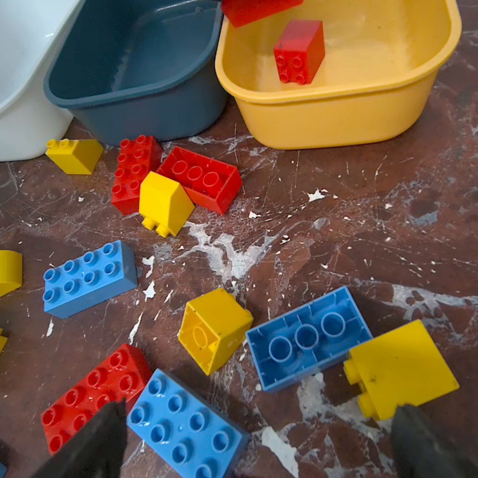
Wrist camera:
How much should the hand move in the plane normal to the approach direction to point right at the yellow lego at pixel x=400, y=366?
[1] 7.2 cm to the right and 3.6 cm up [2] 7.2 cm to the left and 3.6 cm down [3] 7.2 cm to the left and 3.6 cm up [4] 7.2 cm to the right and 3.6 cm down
4
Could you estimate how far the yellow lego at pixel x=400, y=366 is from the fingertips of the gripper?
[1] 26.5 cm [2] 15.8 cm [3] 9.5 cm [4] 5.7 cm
3
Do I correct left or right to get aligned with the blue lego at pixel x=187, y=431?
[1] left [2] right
1
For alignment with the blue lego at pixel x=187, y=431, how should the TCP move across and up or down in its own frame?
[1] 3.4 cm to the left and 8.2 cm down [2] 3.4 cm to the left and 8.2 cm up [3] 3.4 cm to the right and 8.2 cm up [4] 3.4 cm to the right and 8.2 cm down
1
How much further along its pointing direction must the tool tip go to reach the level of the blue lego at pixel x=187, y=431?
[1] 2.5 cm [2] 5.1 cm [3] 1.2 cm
2
